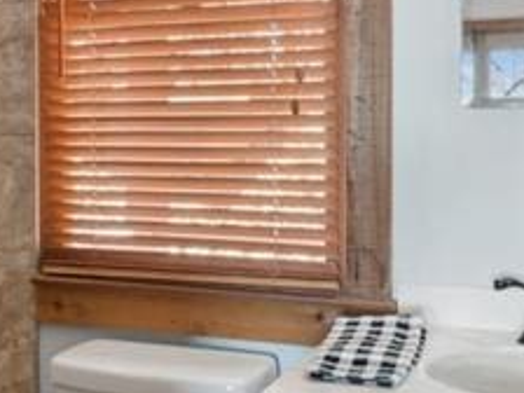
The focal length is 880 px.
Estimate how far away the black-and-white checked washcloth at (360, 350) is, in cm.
147.4
